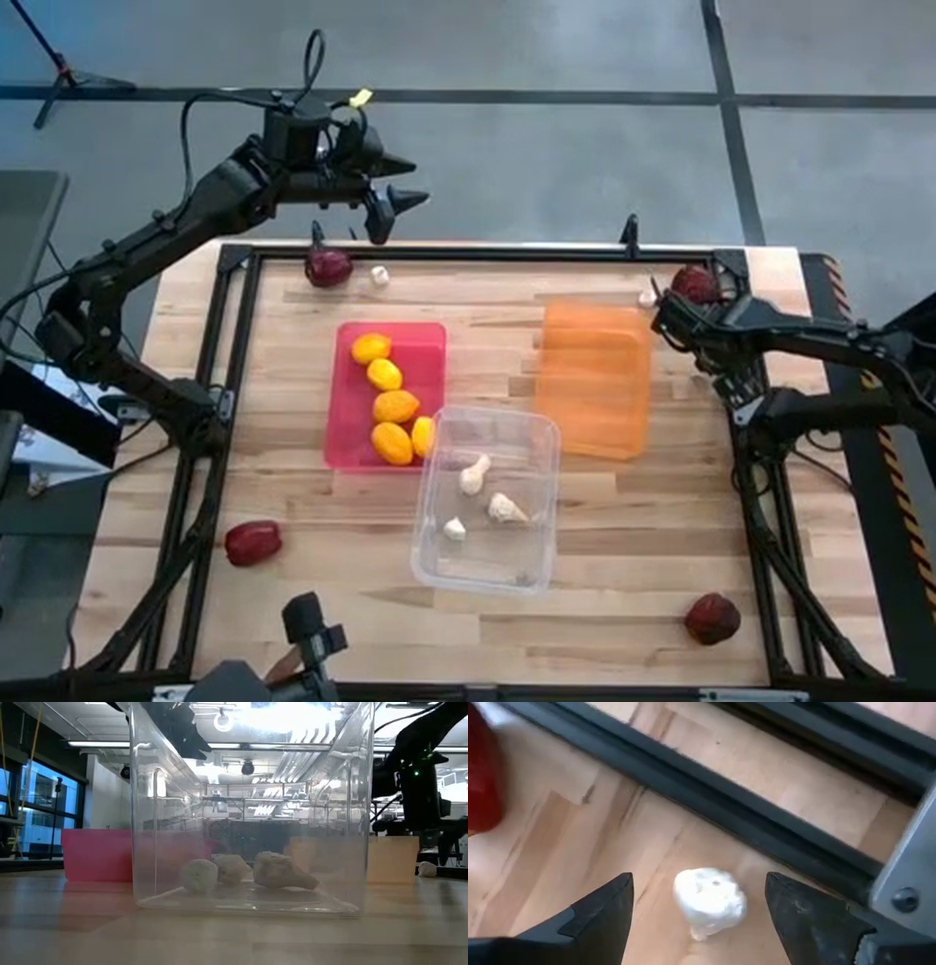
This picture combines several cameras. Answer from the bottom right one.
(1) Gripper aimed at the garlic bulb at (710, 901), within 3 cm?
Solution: Yes
